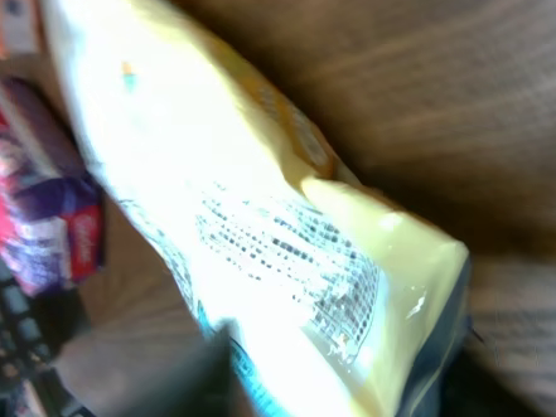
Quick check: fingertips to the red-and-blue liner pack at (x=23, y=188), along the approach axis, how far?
0.155 m or so.

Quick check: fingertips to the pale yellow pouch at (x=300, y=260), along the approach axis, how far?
0.009 m or so.

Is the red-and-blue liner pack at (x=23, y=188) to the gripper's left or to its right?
Left.

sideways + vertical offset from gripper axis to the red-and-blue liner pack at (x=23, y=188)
Go 0.190 m left and 0.033 m down.

